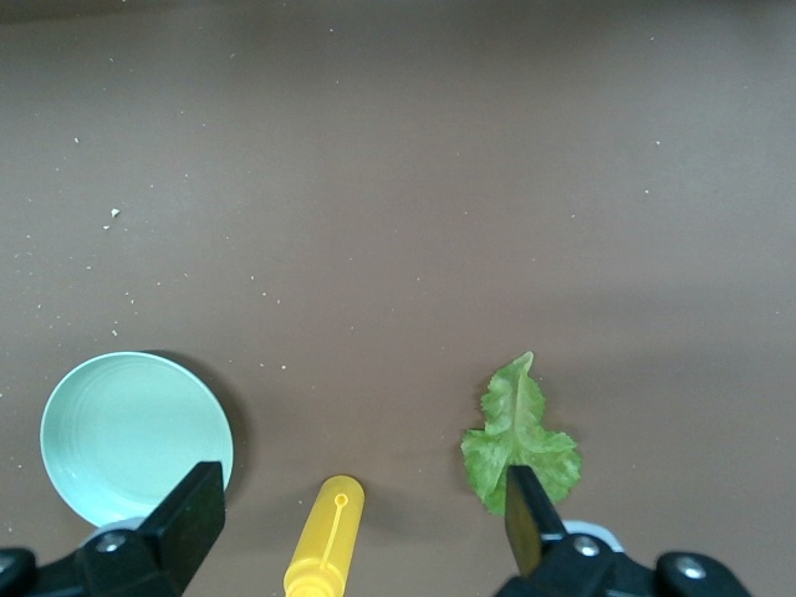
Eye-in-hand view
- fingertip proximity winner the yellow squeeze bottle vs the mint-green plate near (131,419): the yellow squeeze bottle
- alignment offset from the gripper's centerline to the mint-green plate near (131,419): left: 26.7 cm / down: 10.2 cm
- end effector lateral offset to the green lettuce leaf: right: 12.5 cm
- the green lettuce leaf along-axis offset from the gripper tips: 30.3 cm
